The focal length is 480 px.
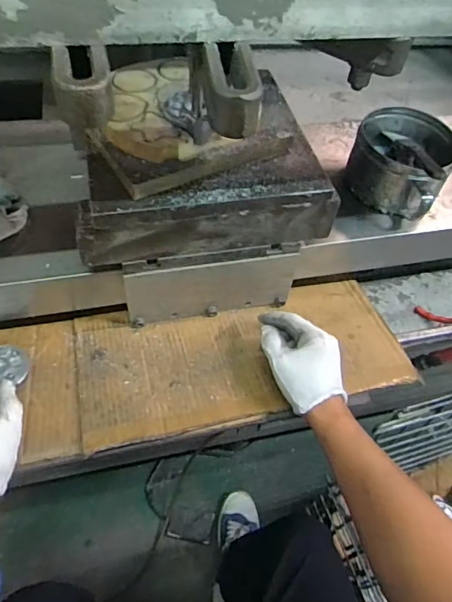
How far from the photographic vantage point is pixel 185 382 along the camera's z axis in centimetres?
56.1

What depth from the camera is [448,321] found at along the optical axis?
2.298 ft

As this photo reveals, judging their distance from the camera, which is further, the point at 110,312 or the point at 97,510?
the point at 97,510

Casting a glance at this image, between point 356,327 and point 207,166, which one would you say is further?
point 356,327

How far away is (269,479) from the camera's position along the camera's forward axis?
4.173 feet

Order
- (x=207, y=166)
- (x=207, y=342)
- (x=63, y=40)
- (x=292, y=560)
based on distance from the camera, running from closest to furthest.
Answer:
(x=63, y=40) < (x=207, y=166) < (x=207, y=342) < (x=292, y=560)

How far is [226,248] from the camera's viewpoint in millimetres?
545

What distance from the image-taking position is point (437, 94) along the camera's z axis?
105.9 cm

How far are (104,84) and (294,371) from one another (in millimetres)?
352

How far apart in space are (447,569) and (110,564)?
3.156ft

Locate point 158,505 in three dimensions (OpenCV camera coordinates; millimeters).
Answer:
(-166, 506, 1218)

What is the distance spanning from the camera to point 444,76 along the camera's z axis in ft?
3.603

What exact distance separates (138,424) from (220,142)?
1.023 feet

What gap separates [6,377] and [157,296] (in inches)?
7.44

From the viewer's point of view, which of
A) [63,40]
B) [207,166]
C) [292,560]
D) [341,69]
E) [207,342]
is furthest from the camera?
[341,69]

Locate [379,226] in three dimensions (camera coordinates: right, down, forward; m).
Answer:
(0.212, -0.103, 0.647)

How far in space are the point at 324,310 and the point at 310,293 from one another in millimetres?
35

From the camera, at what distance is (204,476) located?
130.4cm

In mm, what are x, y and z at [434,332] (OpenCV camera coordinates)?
(294, 44, 669)

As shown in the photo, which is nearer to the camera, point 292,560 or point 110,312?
point 110,312

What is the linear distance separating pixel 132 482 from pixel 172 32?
114.2cm

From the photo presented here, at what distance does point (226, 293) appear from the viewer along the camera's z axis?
2.010 ft

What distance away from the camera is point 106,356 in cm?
58.4
